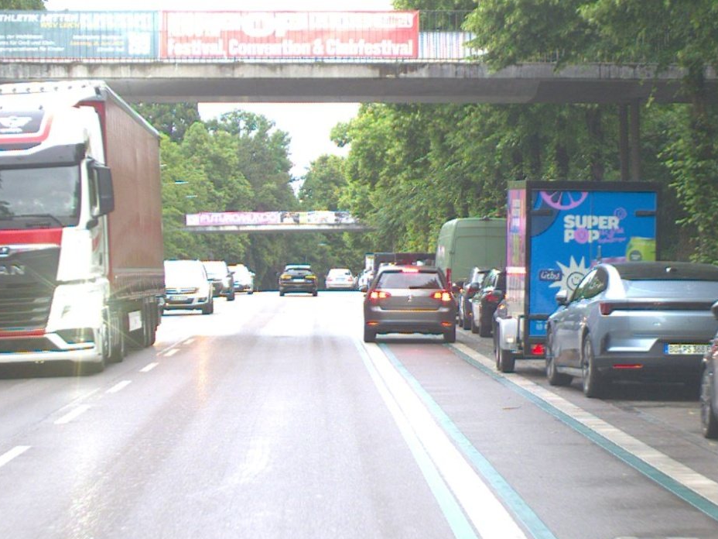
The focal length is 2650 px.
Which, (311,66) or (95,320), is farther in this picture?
(311,66)

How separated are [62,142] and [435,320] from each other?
14.3 meters

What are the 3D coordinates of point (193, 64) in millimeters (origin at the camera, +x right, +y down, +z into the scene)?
(-3212, -3954, 51539)

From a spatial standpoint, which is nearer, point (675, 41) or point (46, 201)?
point (46, 201)

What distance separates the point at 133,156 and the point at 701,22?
1156 centimetres

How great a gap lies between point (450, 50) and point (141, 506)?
40435 millimetres

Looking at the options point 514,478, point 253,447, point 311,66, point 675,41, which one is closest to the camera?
point 514,478

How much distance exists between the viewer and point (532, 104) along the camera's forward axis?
63095 mm

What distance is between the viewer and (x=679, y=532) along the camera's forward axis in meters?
15.3

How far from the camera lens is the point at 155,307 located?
46.0 meters

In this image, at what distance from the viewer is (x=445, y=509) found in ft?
53.9

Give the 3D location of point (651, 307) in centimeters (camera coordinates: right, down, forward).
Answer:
(323, 41, 2927)

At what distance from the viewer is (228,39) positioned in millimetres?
51535

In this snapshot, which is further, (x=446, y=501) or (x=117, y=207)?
(x=117, y=207)

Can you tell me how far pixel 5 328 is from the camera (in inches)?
1408

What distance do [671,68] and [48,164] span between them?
1858 cm

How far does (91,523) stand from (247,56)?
120 ft

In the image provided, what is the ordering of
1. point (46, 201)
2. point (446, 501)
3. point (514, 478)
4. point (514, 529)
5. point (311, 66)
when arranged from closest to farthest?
point (514, 529) → point (446, 501) → point (514, 478) → point (46, 201) → point (311, 66)

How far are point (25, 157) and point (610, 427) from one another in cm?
1366

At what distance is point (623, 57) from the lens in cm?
4575

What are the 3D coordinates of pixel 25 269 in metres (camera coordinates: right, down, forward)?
(-4.52, -0.01, 35.87)

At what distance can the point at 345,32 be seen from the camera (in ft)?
169

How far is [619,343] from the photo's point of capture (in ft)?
96.5
